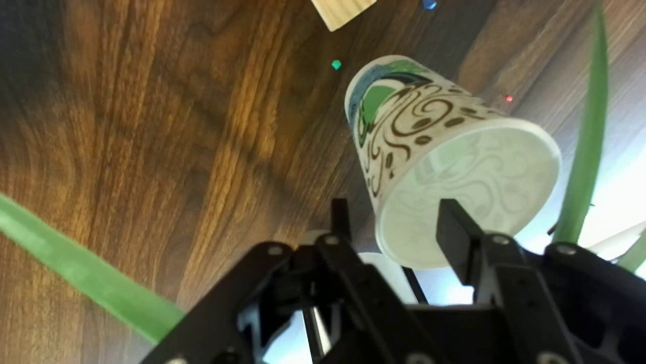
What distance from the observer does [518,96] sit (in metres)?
0.283

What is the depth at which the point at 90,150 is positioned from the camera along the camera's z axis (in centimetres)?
23.6

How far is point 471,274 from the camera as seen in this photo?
0.134 m

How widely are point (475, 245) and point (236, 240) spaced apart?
22.8 cm

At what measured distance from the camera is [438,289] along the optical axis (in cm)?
44.0

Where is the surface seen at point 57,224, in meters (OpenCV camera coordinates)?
(-0.191, 0.029, 0.265)

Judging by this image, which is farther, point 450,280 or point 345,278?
point 450,280

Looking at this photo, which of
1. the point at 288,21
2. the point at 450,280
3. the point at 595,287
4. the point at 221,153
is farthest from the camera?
the point at 450,280

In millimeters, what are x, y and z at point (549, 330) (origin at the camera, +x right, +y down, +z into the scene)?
(46, 30, 76)

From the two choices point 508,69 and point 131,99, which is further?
point 508,69

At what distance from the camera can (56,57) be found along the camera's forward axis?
0.652 feet

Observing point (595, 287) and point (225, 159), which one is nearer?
point (595, 287)

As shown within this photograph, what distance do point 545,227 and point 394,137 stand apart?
1.037 ft

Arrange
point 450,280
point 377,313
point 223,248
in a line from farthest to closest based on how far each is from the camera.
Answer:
point 450,280 > point 223,248 > point 377,313

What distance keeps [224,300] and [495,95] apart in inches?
10.11

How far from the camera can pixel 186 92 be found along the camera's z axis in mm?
227

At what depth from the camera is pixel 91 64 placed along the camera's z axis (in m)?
0.205

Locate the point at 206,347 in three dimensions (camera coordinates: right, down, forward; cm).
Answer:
(-2.6, 3.5, 8.0)

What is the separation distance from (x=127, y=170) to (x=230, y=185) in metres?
0.069

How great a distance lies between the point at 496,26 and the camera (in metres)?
0.242

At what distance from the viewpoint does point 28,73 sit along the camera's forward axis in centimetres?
20.0

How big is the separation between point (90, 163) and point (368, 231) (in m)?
0.229

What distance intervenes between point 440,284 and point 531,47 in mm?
277
